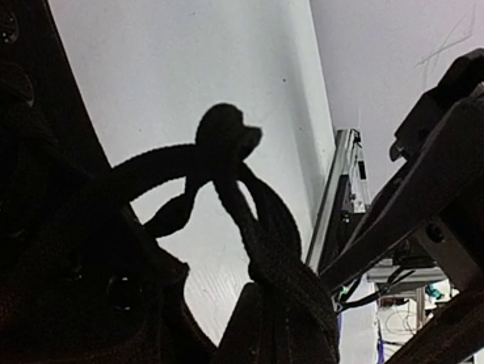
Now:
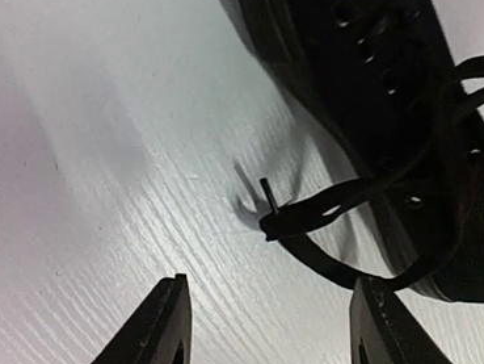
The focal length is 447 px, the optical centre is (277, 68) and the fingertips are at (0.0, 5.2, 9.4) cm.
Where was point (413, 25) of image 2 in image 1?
[0, 61]
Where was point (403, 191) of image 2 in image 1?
[21, 360]
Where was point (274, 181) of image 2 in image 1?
out of view
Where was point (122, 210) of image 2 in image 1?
out of view
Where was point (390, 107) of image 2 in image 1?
out of view
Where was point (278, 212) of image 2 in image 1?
out of view
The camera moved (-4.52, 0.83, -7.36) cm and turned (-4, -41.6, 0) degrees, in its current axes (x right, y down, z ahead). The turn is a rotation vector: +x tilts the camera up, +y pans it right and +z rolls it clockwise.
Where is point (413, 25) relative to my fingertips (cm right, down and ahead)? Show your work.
In image 1: (0, 61)
Lens distortion: too large to triangulate
Depth by eye ≈ 17.6 cm
Right of the camera ≈ 5.6 cm
Down from the camera ≈ -1.7 cm
From the fingertips = (right, down, depth) - fingertips = (5.6, -1.7, 17.6) - (0.0, 5.2, 9.4) = (5.6, -6.9, 8.2) cm
Would the fingertips close on that exact spot? no
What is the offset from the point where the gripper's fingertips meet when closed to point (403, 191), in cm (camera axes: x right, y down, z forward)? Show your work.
In image 1: (21, 360)
Lens distortion: too large to triangulate
Depth by eye ≈ 17.6 cm
Right of the camera ≈ 5.2 cm
Down from the camera ≈ 5.1 cm
From the fingertips = (right, down, depth) - fingertips = (5.2, 5.1, 17.6) - (0.0, 5.2, 9.4) = (5.2, -0.1, 8.2) cm
Would the fingertips close on that exact spot? no
